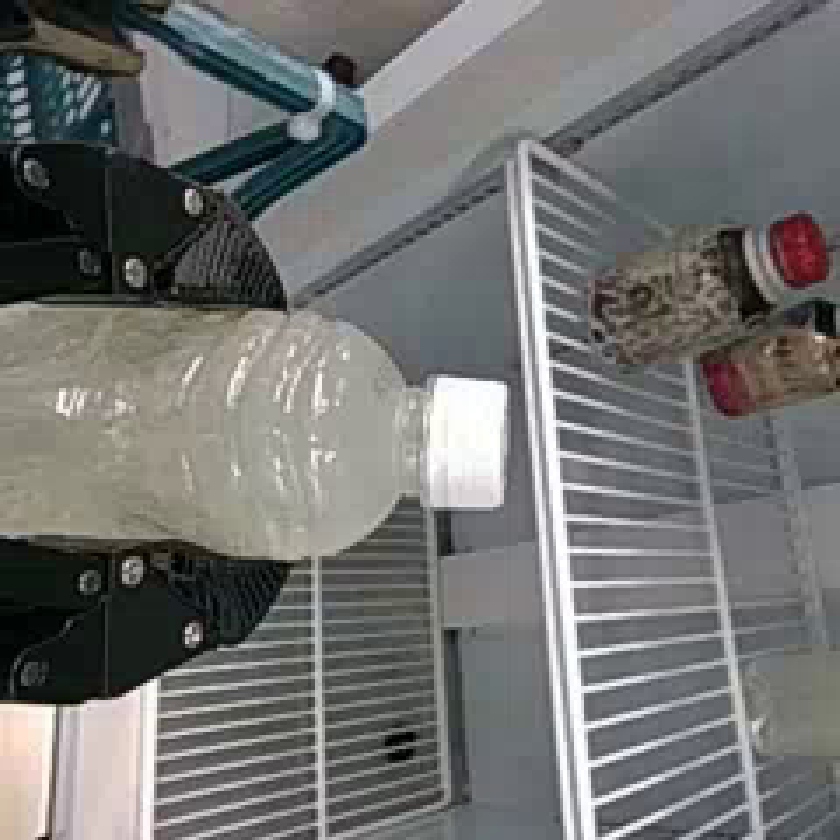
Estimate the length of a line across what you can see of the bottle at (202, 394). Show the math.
Physical size ≈ 4.5 cm
Endpoints: (199, 542), (205, 311)
Size in the image = √((205 − 199)² + (542 − 311)²) = 231 px
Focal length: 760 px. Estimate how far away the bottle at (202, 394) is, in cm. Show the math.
Distance = focal length × physical size / size in the image = 760 × 4.5 / 231 = 14.8 cm
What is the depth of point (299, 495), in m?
0.146
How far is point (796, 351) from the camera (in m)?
0.493
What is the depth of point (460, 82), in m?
0.409
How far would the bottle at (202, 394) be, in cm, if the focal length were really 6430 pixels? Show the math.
Distance = focal length × physical size / size in the image = 6430 × 4.5 / 231 = 125.3 cm
